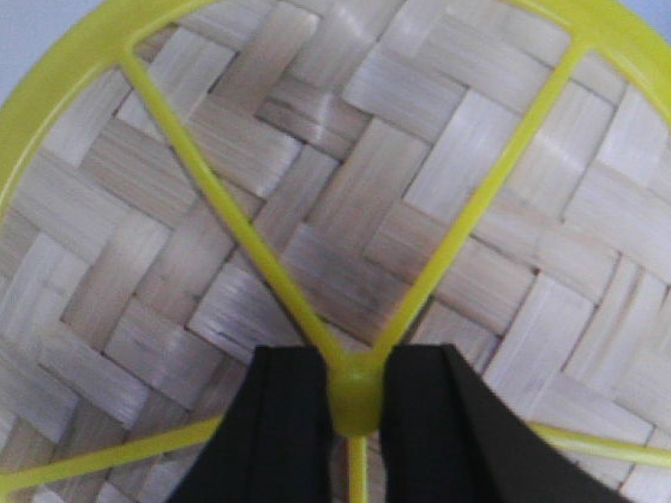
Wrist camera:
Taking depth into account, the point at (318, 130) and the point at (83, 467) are 0.093 metres apart.
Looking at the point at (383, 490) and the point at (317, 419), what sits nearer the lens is the point at (317, 419).
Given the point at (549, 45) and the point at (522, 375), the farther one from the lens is the point at (549, 45).
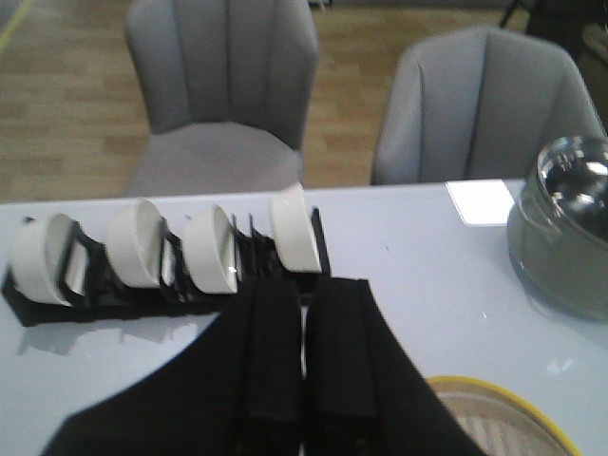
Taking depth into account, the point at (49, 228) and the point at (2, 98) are 2.219 metres apart.
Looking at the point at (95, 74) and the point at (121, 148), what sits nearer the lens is the point at (121, 148).
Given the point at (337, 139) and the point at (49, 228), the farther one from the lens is the point at (337, 139).
